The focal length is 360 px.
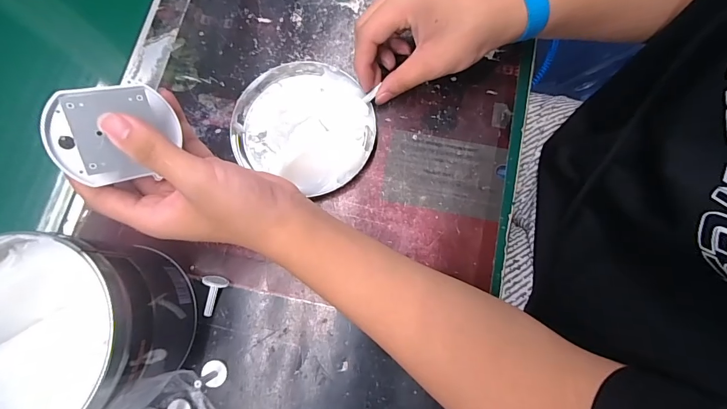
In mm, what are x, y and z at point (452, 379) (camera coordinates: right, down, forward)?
(59, 117, 241)

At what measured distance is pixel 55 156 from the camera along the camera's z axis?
21.0 centimetres

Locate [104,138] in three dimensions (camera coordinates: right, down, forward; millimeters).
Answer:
(-150, -38, 208)

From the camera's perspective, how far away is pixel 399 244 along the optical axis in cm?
31.5

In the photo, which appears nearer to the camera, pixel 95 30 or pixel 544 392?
pixel 544 392

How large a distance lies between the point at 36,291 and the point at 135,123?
0.16m

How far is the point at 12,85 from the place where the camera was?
0.74 metres

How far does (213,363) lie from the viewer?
29.4 centimetres

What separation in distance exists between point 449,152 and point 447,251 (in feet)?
0.30

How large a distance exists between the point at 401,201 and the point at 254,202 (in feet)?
0.47

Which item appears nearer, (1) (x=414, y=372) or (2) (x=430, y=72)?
(1) (x=414, y=372)

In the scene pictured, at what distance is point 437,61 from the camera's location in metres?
0.29

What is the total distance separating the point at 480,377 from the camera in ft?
0.78

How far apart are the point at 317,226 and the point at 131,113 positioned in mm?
131

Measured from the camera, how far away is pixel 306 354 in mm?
298

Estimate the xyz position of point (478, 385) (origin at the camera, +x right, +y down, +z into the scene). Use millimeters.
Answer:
(75, 119, 236)

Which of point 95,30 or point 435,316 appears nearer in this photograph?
point 435,316

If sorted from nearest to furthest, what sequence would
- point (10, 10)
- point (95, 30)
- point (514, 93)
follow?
1. point (514, 93)
2. point (10, 10)
3. point (95, 30)

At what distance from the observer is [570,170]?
0.41 m

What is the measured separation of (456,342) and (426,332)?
2.1 cm

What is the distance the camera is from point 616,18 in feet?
1.02

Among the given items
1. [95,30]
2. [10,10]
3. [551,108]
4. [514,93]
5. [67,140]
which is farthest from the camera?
[95,30]

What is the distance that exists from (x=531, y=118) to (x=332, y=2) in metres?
0.33
